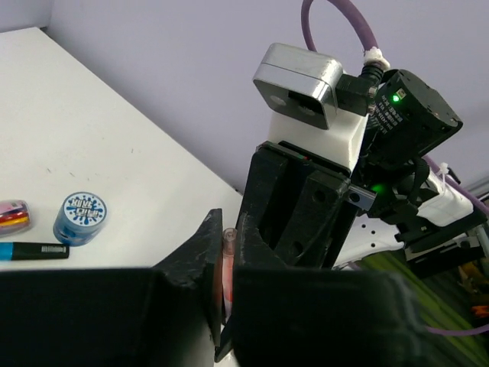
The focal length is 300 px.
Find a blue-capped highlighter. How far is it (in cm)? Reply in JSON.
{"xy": [30, 251], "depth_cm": 43.5}
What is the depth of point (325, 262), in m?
0.211
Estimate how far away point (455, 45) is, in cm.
52.8
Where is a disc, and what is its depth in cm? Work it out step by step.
Pixel: (80, 216)
Edge pixels: (71, 245), (90, 192)
Apparent size = sqrt((90 - 71)^2 + (245 - 192)^2) = 56 px
Physical size: about 9.0 cm
Depth = focal length * physical size / apparent size = 300 * 9.0 / 56 = 48.2 cm
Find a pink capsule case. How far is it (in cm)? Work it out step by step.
Pixel: (14, 215)
Edge pixels: (15, 200), (15, 232)
Apparent size = 232 - 200 = 32 px
Physical size: about 4.5 cm
Depth = focal length * physical size / apparent size = 300 * 4.5 / 32 = 42.2 cm
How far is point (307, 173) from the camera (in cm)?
17.6
